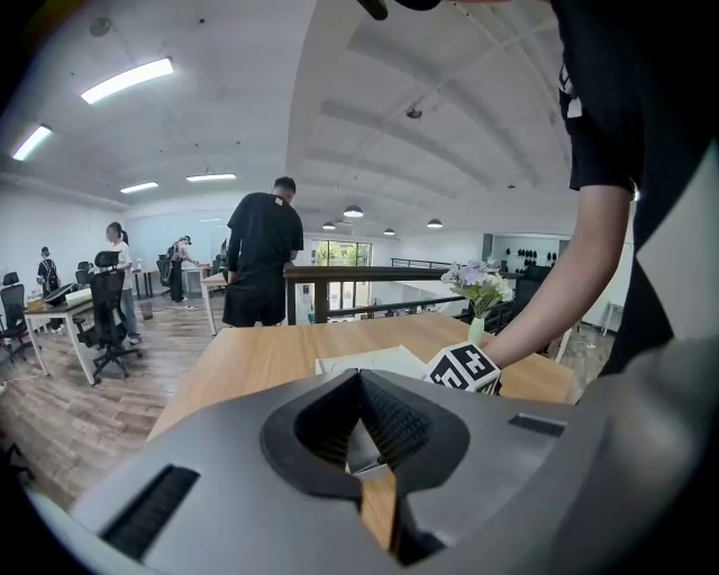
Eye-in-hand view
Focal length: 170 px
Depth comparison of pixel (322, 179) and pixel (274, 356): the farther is pixel (322, 179).
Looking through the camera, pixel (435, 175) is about 4.1m away.
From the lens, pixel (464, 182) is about 4.2m away.
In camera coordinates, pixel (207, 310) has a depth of 1.7m.
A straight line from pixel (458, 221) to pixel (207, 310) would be 7.1m long.
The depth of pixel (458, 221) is 5.4m.
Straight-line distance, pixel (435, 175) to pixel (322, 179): 3.2m.
